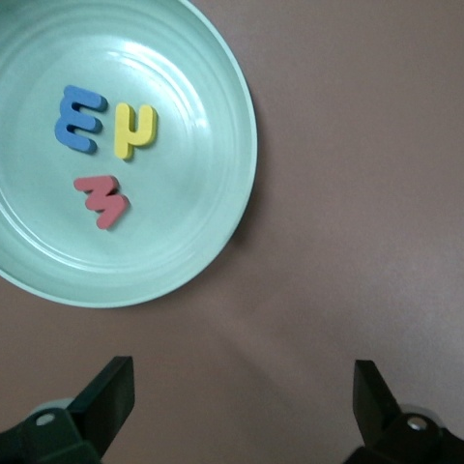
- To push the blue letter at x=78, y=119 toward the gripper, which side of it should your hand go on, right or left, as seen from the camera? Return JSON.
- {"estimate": "left"}
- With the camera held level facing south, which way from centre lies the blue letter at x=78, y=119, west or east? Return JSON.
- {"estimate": "east"}
